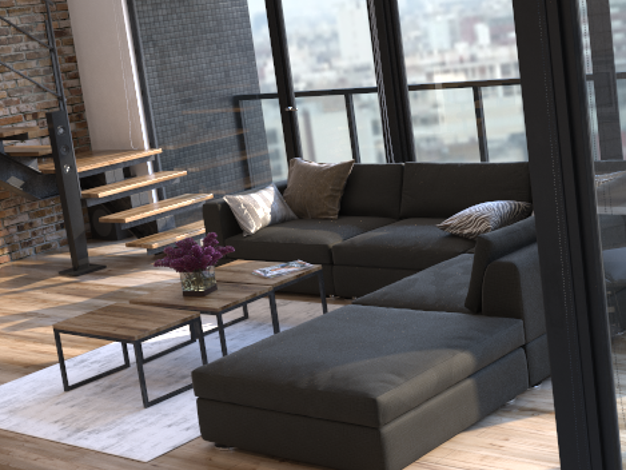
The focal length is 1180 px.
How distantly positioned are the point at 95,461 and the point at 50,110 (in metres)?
4.35

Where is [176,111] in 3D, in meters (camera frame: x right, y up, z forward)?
(-1.09, 0.99, 9.57)

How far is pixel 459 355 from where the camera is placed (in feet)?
15.2

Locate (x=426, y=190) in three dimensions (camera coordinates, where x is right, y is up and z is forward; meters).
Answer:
(0.70, 0.28, 7.29)

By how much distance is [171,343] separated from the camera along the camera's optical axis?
21.8ft

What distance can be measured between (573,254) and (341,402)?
148 centimetres

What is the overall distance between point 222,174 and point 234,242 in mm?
1931

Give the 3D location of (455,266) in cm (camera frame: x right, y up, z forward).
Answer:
(71, -16, 588)

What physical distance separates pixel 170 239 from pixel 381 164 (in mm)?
1936

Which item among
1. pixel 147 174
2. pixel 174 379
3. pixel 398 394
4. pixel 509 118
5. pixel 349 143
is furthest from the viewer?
pixel 147 174

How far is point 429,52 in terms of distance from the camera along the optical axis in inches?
307

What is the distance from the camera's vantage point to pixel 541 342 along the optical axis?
200 inches

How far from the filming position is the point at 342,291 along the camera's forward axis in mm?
7002

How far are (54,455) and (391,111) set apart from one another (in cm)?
377

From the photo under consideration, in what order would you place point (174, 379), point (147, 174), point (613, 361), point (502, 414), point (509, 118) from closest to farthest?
point (613, 361) < point (502, 414) < point (174, 379) < point (509, 118) < point (147, 174)

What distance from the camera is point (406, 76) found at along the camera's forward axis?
7.97m

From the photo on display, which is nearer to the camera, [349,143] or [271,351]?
[271,351]

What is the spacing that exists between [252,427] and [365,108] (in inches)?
155

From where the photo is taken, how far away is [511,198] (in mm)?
6875

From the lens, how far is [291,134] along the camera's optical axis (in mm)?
8764

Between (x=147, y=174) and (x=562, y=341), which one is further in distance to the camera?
(x=147, y=174)

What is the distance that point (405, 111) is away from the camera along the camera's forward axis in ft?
26.3

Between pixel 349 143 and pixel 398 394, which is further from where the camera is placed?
pixel 349 143
